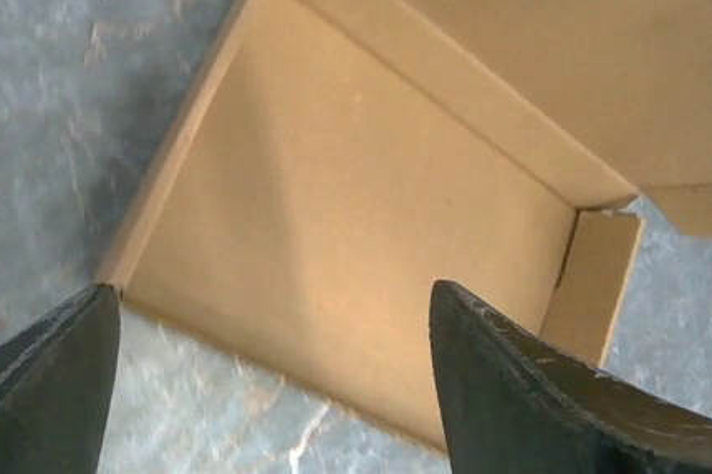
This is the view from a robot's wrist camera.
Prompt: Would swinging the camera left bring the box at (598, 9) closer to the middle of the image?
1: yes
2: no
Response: 2

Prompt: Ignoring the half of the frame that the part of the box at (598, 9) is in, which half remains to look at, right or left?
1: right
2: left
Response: 2

